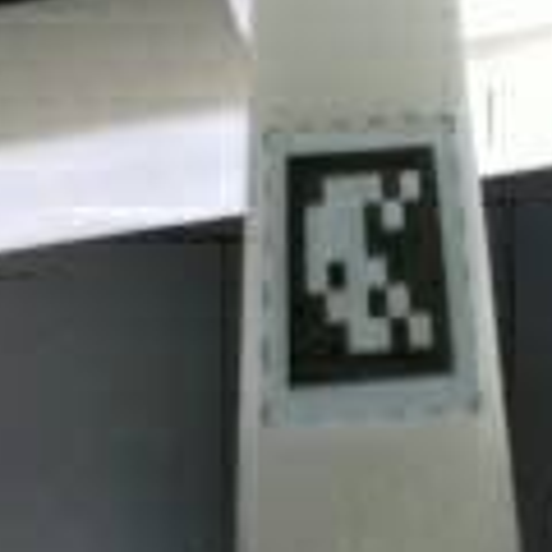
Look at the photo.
How far back from the lens is the surface at x=241, y=154 (centimetres)? Reply in plain English. From where the picture was taken, the surface at x=241, y=154 is about 17.1 cm away.
Find the distance between the surface at x=540, y=328 and the camera. Use centimetres. Reply in plain English. From where the picture was taken, the surface at x=540, y=328 is about 23.9 cm away.
What's the distance from my viewpoint to the surface at x=103, y=223 (centimetres)? Reply in plain English. The distance from the camera to the surface at x=103, y=223 comes out to 18.4 cm.
Need depth of the surface at x=71, y=480 from the camera. Use centimetres. Reply in plain English. Along the camera's viewing axis, the surface at x=71, y=480 is 30.4 cm out.
Compare the surface at x=232, y=448 with the surface at x=11, y=255: which one is closer to the camera? Reply in plain English. Looking at the surface at x=232, y=448 and the surface at x=11, y=255, what sits nearer the lens is the surface at x=11, y=255.
